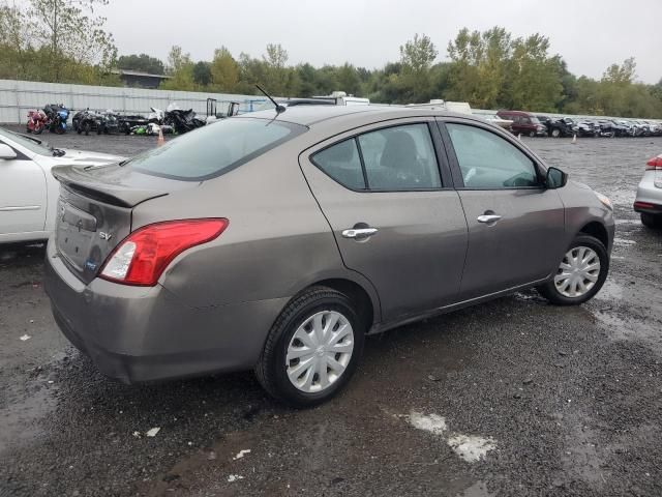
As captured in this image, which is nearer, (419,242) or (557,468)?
(557,468)

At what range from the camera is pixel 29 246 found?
6.18m

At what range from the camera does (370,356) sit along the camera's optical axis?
12.3 ft

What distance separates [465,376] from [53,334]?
2.95 meters

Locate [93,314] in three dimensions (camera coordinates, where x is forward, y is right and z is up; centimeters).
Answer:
(253, -112, -31)

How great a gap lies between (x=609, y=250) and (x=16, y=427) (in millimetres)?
4662

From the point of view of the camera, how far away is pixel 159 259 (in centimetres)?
244

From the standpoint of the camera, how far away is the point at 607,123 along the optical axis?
50062mm

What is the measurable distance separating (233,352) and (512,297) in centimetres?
316

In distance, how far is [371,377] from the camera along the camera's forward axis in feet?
11.3

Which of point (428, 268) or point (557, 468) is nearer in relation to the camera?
point (557, 468)

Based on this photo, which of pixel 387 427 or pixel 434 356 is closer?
pixel 387 427

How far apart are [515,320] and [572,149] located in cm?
2805

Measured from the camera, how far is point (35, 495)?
2.32 meters

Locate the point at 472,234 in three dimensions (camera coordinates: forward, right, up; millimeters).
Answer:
(3562, 934, 92)

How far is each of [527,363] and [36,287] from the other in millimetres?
4227

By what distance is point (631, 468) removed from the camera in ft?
8.63

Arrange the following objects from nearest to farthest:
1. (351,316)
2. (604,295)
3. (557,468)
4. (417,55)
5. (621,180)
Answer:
1. (557,468)
2. (351,316)
3. (604,295)
4. (621,180)
5. (417,55)

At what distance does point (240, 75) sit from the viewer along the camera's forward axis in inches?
2837

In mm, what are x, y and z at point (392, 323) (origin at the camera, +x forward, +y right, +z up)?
(3383, 387, -471)

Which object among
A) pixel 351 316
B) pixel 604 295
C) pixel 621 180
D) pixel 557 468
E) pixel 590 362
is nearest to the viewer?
pixel 557 468

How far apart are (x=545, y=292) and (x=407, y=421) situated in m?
2.28

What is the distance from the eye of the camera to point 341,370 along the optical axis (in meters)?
3.12
